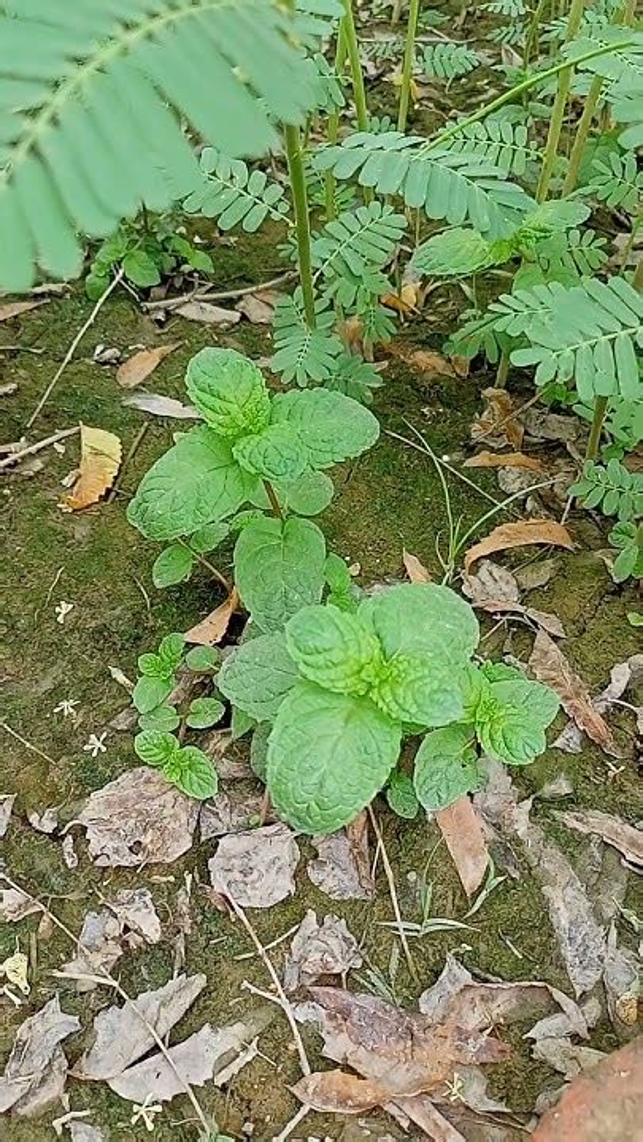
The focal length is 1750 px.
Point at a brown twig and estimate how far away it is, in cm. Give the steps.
Location: (73, 348)
Edges: (26, 429), (121, 267)
Size in pixels = √((121 - 26)² + (429 - 267)²) = 188 px
Real size ≈ 9.2 cm
Depth = focal length × real size / size in pixels = 1750 × 9.2 / 188 = 85.6 cm
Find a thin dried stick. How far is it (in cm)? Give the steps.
Location: (275, 982)
Edges: (227, 890), (310, 1073)
Size in pixels = √((310 - 227)² + (1073 - 890)²) = 201 px
Real size ≈ 7.3 cm
Depth = focal length × real size / size in pixels = 1750 × 7.3 / 201 = 63.6 cm
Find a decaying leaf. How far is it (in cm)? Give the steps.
Location: (132, 1028)
Edges: (77, 1076), (204, 976)
Size in pixels = √((204 - 77)² + (1076 - 976)²) = 162 px
Real size ≈ 5.8 cm
Depth = focal length × real size / size in pixels = 1750 × 5.8 / 162 = 62.7 cm
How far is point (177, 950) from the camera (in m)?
0.646
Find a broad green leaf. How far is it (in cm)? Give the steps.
Location: (327, 757)
Edges: (302, 830), (350, 697)
Size in pixels = √((350 - 302)² + (830 - 697)²) = 141 px
Real size ≈ 4.9 cm
Depth = focal length × real size / size in pixels = 1750 × 4.9 / 141 = 60.8 cm
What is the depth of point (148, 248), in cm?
89.0
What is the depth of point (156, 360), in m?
0.854
